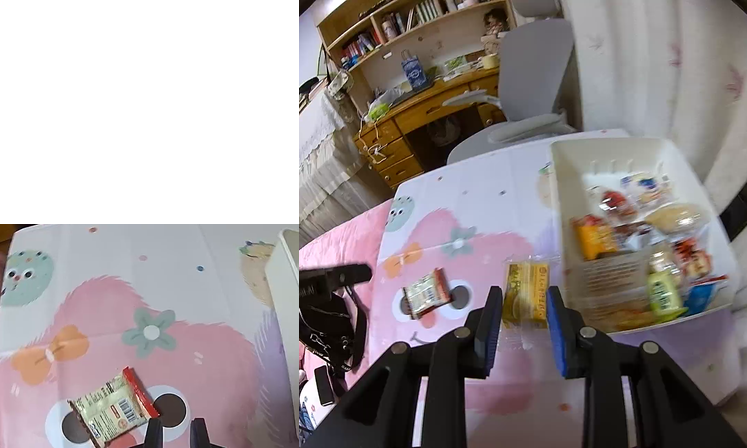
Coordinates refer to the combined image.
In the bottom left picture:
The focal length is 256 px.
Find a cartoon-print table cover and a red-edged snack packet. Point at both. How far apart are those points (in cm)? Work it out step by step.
Cartoon-print table cover: pixel (112, 249), depth ~ 38.0 cm
Red-edged snack packet: pixel (114, 409), depth ~ 29.9 cm
Offset in the image plane ~ 24.3 cm
Depth offset = 38.0 - 29.9 = 8.1 cm
Distance = sqrt(offset in the image plane**2 + depth offset**2) = sqrt(24.3**2 + 8.1**2) = 25.6 cm
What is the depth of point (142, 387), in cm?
31.6
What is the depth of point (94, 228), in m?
0.392
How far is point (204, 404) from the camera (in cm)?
31.7
